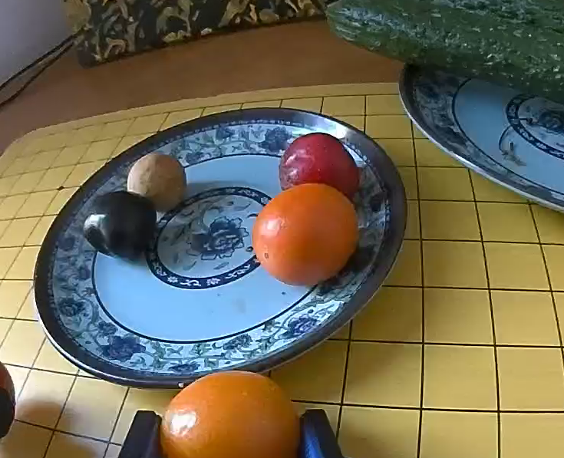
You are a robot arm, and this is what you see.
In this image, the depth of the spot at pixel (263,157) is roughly 21.7 cm.
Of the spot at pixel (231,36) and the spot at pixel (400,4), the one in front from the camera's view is the spot at pixel (400,4).
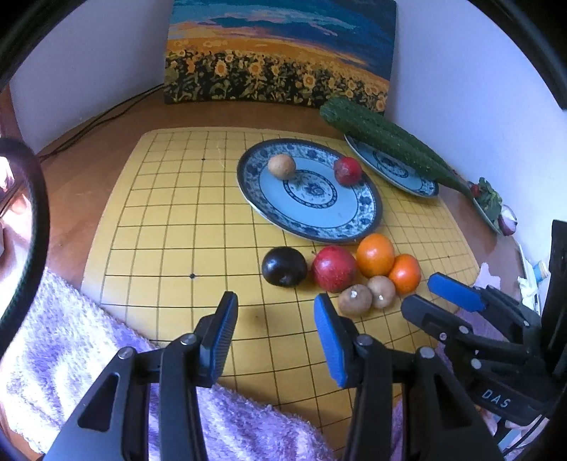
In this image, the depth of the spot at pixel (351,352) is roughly 7.1 cm.
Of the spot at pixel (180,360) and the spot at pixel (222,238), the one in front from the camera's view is the spot at pixel (180,360).
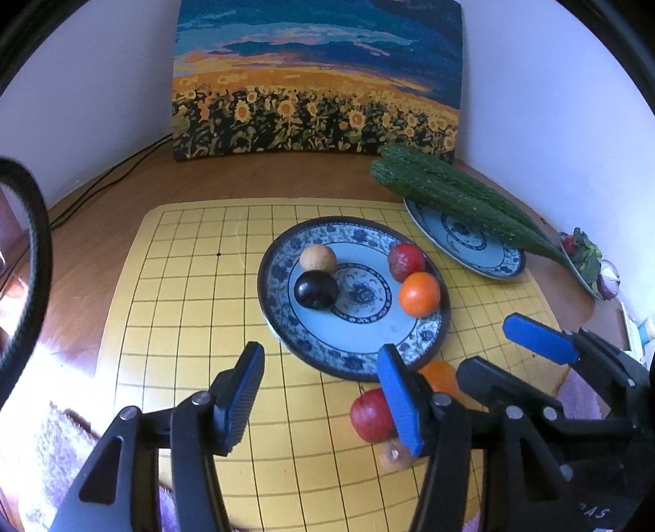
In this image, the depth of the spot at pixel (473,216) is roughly 24.5 cm.
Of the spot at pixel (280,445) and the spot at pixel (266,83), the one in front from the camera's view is the spot at pixel (280,445).
